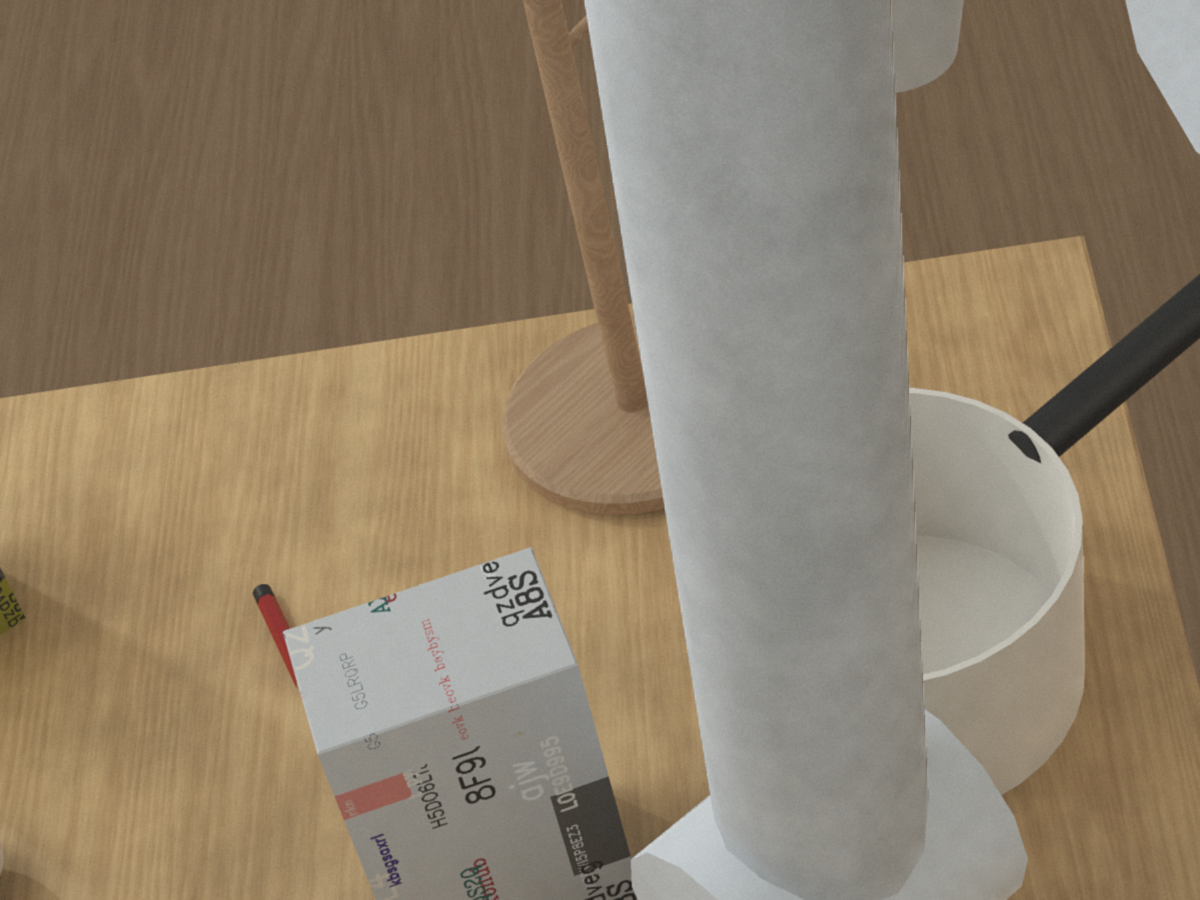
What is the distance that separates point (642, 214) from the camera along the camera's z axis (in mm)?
690

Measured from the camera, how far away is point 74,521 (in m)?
1.318

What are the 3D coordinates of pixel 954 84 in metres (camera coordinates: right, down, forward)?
(0.337, -0.348, 2.470)

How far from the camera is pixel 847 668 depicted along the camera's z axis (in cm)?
82.0

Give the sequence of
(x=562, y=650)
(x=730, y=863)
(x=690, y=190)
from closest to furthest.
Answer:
(x=690, y=190) < (x=730, y=863) < (x=562, y=650)

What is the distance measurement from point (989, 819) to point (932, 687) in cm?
9.8

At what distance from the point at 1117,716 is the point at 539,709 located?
278 millimetres

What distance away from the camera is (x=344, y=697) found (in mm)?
991

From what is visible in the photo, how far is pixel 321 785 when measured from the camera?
1170 millimetres

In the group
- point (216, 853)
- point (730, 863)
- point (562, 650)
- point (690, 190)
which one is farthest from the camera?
point (216, 853)

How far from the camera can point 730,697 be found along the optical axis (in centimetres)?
84.1

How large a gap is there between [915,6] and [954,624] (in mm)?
282

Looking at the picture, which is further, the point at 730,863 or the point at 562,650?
the point at 562,650

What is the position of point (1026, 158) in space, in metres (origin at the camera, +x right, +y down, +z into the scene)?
(0.390, -0.267, 2.377)

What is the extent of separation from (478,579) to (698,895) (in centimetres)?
16.5

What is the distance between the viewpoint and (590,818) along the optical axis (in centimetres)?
104.6

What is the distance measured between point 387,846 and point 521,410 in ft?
1.088

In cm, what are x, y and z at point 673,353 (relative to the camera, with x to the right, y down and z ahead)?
(2.1, -2.7, 72.5)

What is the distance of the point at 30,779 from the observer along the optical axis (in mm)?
1202

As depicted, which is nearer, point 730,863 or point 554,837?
point 730,863

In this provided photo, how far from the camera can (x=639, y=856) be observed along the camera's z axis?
95.8 centimetres

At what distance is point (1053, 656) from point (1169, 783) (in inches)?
3.13
